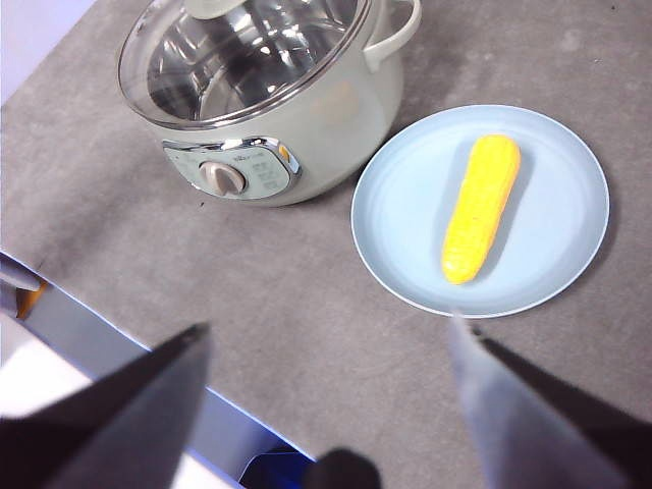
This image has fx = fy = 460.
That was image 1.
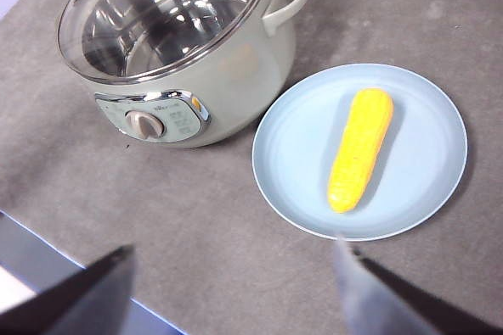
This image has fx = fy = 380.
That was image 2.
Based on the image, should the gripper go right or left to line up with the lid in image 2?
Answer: left
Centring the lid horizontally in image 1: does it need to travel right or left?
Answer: right
